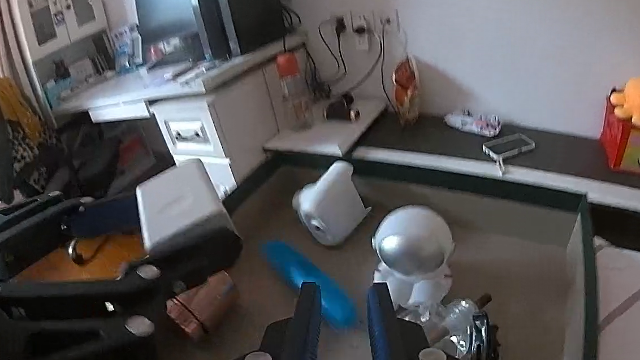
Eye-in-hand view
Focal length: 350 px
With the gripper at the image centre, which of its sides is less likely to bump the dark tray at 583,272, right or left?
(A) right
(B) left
B
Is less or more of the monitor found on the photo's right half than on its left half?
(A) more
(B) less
B
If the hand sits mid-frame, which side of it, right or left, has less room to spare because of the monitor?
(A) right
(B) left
B
